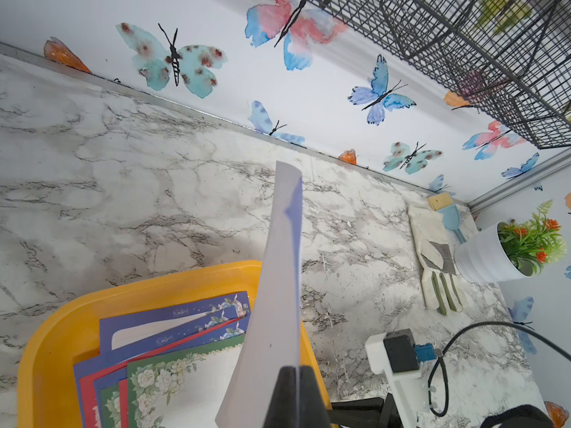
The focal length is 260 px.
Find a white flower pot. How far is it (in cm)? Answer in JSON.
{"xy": [483, 264], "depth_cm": 59.6}
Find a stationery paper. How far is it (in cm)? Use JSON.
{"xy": [177, 383], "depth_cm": 29.1}
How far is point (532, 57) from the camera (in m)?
0.41
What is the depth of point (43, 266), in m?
0.28
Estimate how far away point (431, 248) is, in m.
0.62
